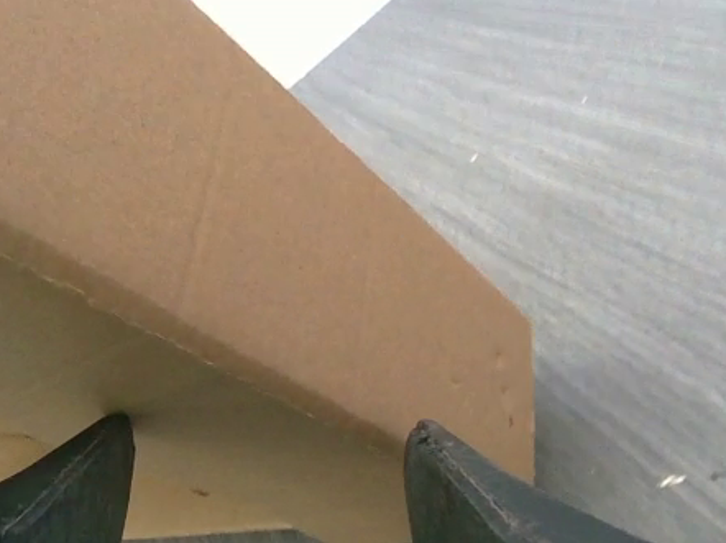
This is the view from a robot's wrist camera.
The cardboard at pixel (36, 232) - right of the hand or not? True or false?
False.
